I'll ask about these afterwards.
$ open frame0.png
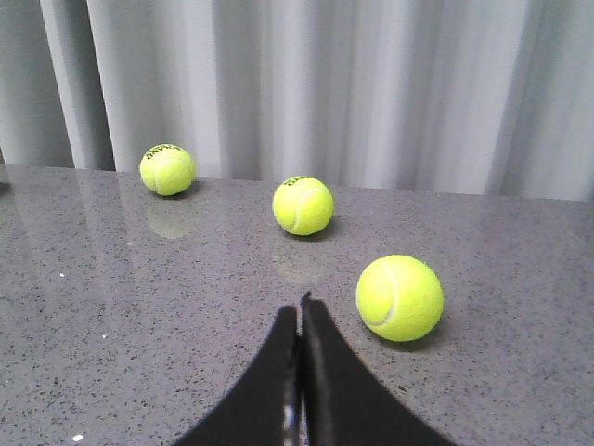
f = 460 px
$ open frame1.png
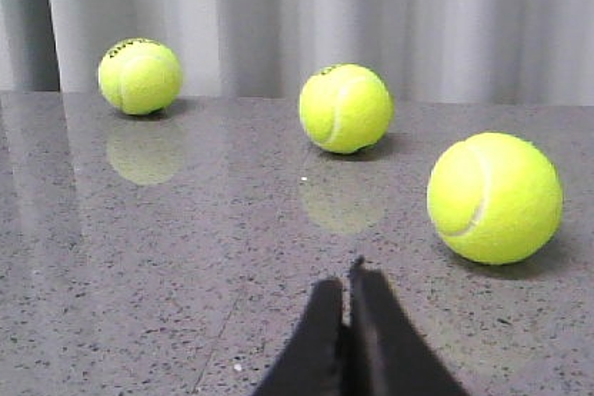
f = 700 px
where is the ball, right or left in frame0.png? Right.
